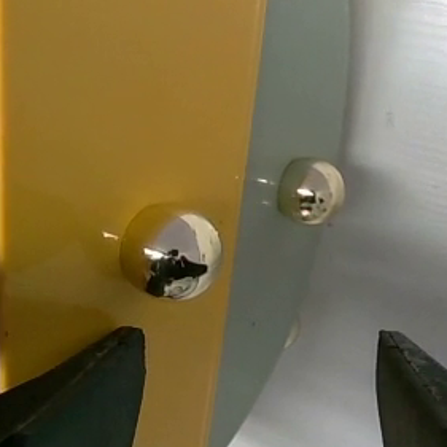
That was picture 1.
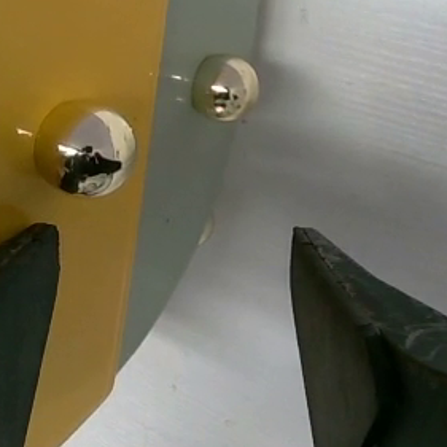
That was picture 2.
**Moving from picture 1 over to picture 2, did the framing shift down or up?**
down

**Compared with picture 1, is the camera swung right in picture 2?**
yes

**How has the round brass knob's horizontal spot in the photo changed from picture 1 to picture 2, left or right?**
left

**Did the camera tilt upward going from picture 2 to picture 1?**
yes

